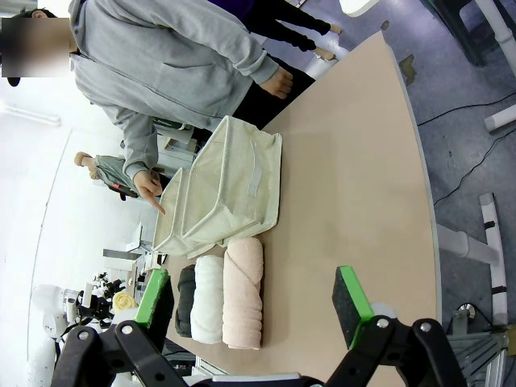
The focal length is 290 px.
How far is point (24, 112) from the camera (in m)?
4.461
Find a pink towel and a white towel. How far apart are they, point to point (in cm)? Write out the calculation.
Pink towel: pixel (244, 253), depth ≈ 55.4 cm
White towel: pixel (208, 296), depth ≈ 64.6 cm
Difference in the image plane ≈ 15.0 cm
Depth difference = 64.6 - 55.4 = 9.2 cm
Distance = √(difference in the image plane² + depth difference²) = √(15.0² + 9.2²) = 17.6 cm
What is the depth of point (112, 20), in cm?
50.8
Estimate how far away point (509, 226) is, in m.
0.795
